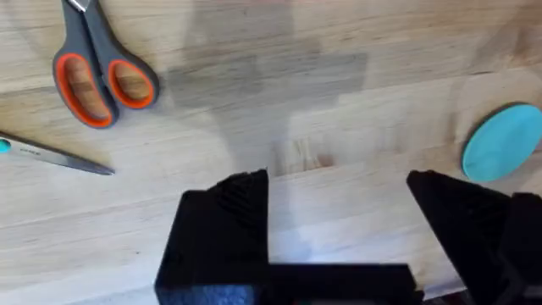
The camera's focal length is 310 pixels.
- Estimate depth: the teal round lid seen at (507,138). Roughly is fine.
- 405mm
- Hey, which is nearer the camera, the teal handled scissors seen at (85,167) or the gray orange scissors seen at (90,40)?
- The gray orange scissors
